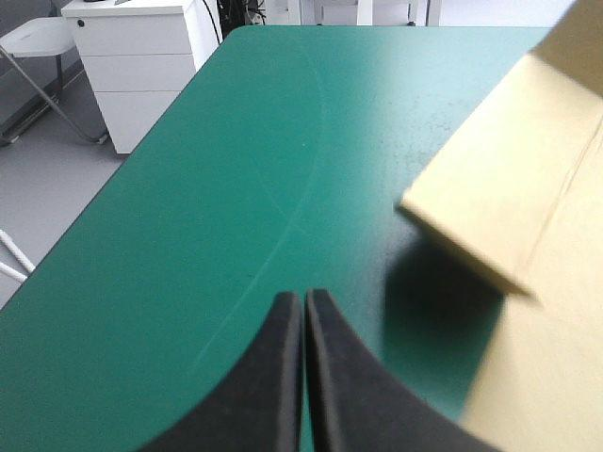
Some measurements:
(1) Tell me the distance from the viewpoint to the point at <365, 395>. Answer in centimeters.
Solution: It's about 7.2 cm away.
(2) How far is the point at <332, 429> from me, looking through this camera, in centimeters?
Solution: Around 6.3 cm.
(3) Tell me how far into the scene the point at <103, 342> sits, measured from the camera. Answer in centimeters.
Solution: I'd estimate 31.9 cm.
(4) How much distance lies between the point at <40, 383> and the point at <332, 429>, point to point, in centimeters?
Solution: That's roughly 30.2 cm.
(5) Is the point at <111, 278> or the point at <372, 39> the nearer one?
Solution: the point at <111, 278>
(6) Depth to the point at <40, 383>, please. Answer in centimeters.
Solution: It's 29.9 cm away.
